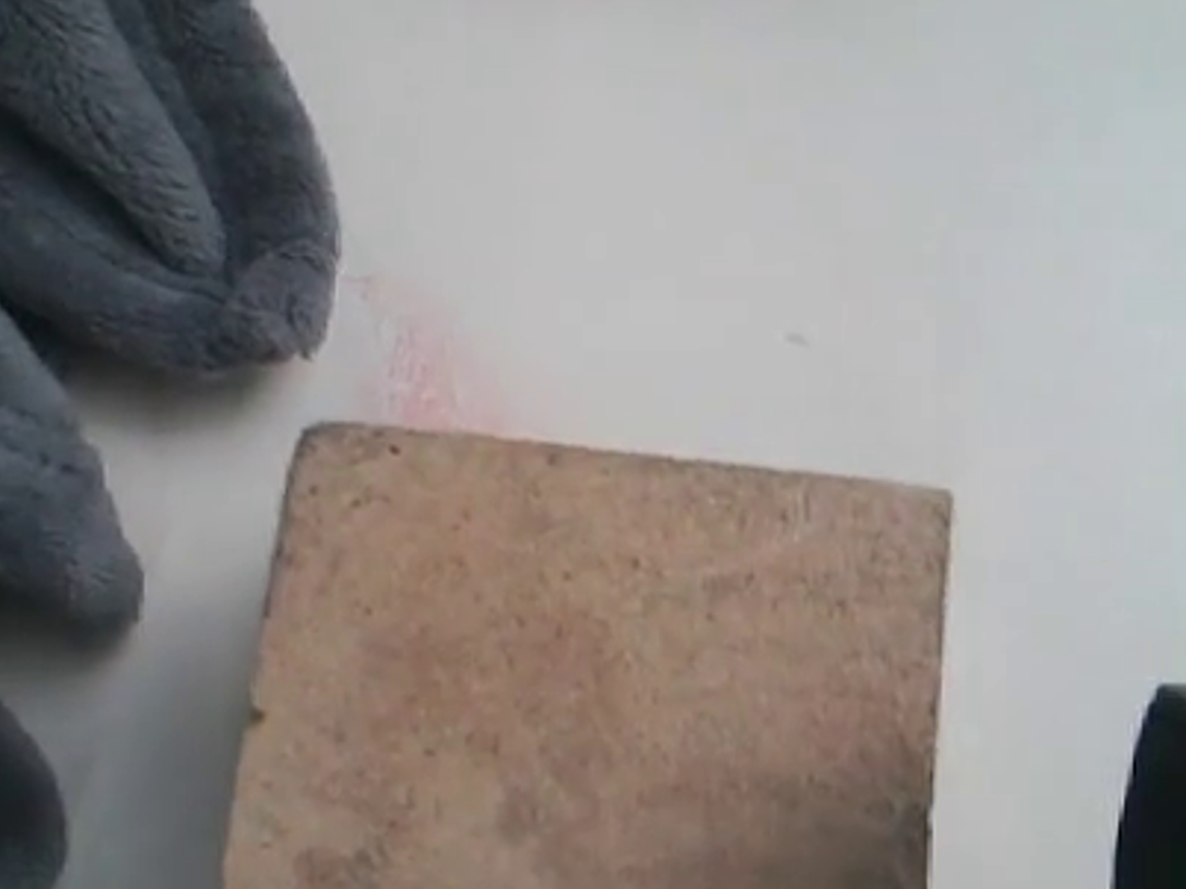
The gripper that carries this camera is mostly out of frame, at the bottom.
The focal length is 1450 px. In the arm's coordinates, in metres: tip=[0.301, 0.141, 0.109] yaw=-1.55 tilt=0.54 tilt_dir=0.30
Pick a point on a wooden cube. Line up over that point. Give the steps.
Wooden cube: at (587, 810)
Going straight down, the gripper lands at: (570, 821)
Offset right in the image ~ 0.001 m
Offset up in the image ~ 0.001 m
Image right, in the arm's axes = (cos(yaw), sin(yaw)) = (cos(-1.55), sin(-1.55)) = (0.021, -1.000)
Image up, in the arm's axes = (-sin(yaw), cos(yaw)) = (1.000, 0.021)
Move = offset right * image right + offset up * image up = 0.001 * (0.021, -1.000) + 0.001 * (1.000, 0.021) = (0.001, -0.001) m
Target = tip + move = (0.301, 0.141) + (0.001, -0.001) = (0.302, 0.140) m
Length of the move = sqrt(0.001**2 + (-0.001)**2) = 0.001 m
Lined up to begin with (within 0.02 m)? 0.001 < 0.02, so yes
